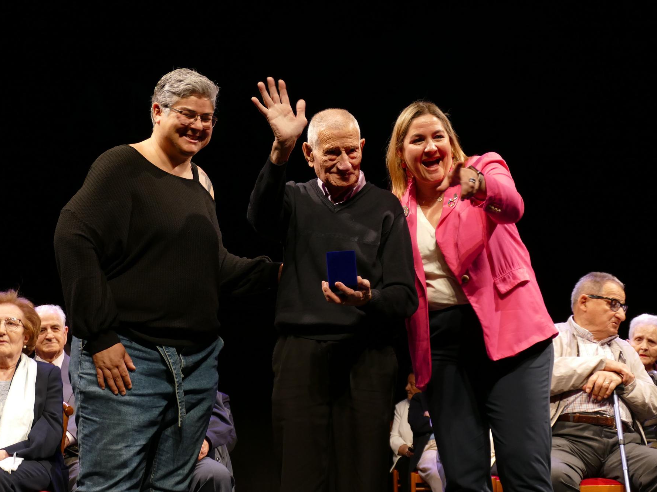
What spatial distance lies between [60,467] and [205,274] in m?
1.55

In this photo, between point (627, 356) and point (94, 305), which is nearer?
point (94, 305)

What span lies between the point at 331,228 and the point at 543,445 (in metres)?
0.81

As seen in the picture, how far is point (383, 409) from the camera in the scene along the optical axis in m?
1.64

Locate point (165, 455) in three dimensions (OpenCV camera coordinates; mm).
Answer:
(-411, 528, 1608)

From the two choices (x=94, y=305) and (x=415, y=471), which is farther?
(x=415, y=471)

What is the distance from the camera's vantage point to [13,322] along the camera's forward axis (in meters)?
2.87

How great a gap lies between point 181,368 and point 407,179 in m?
0.92

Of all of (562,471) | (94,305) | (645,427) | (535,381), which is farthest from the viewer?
(645,427)

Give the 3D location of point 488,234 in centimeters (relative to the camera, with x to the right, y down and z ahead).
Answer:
(45, -3, 180)

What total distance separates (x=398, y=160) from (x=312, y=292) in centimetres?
57

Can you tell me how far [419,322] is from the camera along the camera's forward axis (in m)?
1.81

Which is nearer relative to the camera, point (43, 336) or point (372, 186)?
point (372, 186)

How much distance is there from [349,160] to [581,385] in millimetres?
1783

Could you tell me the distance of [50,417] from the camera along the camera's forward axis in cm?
271

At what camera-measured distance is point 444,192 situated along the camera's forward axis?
1913 millimetres

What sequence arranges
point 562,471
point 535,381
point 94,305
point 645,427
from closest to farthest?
point 94,305
point 535,381
point 562,471
point 645,427

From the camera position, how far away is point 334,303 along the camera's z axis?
5.48 ft

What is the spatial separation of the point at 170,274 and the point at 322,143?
545mm

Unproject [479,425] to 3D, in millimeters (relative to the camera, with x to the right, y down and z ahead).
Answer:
(420, 500, 1795)

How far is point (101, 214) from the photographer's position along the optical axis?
1529 millimetres

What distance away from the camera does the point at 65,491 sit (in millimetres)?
2656

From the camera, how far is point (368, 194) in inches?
71.2
